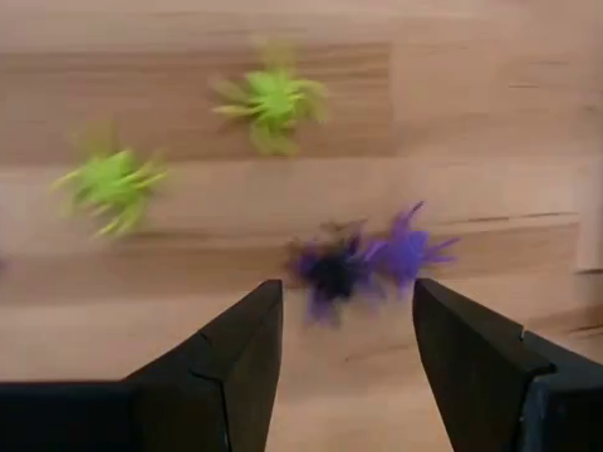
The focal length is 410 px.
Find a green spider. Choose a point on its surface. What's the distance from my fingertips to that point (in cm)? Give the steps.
Where the fingertips would meet: at (355, 295), depth ≈ 10.9 cm
Green spider: at (113, 181), depth ≈ 12.6 cm
Forward = object depth - fingertip depth = 12.6 - 10.9 = 1.7 cm
Right of the fingertips ≈ -7.3 cm
Down from the fingertips ≈ -3.2 cm
Distance = √(forward² + right² + down²) = √(1.7² + (-7.3)² + (-3.2)²) = 8.1 cm
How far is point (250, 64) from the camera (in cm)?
12.5
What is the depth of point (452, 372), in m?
0.08
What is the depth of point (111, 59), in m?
0.12
